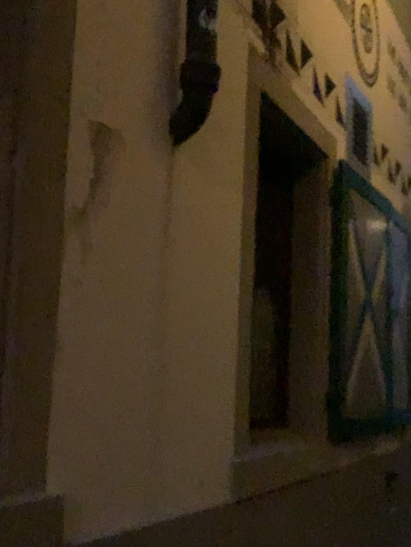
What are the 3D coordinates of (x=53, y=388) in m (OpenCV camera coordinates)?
(-0.39, 0.29, 1.86)

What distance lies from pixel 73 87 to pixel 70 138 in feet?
0.44

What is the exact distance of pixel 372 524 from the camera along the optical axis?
4438 millimetres

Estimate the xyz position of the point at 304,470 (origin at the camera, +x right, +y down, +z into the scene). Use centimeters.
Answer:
(46, 92, 336)

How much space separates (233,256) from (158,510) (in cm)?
99

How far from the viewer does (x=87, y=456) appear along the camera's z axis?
197 cm

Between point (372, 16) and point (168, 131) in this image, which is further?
point (372, 16)

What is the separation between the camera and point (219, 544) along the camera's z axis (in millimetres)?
2594

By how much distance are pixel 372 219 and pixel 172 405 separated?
2412mm

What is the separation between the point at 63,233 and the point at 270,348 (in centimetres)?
221

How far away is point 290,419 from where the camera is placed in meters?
3.76

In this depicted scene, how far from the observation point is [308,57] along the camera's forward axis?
3.73 m

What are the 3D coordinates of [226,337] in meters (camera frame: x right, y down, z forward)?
(0.08, 0.24, 2.73)

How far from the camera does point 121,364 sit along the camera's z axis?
212 centimetres

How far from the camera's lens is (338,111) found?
4131 millimetres

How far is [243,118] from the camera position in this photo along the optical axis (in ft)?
9.57

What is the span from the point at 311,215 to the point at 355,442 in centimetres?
133

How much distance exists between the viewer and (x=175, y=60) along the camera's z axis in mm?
2363

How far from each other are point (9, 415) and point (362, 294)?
9.14ft
